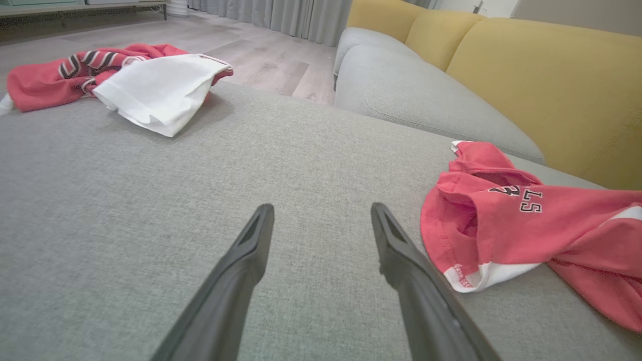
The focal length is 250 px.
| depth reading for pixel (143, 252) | 150 millimeters. |
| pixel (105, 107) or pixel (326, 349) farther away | Pixel (105, 107). |
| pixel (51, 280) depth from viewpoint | 128 millimeters. |
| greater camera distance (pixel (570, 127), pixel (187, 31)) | Pixel (187, 31). |
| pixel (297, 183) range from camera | 222 millimeters. |
